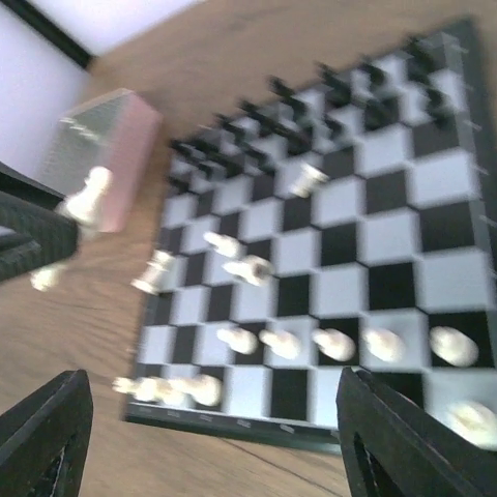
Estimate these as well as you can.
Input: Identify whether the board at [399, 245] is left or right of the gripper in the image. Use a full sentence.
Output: From the hand's current position, the board is to the right.
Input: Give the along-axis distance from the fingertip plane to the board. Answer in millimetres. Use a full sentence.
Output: Moving straight along its axis, the tool tip reaches the level of the board after 148 millimetres.
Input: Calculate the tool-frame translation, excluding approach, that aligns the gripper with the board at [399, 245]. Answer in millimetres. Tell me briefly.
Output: The gripper should go 111 millimetres right and 29 millimetres down.
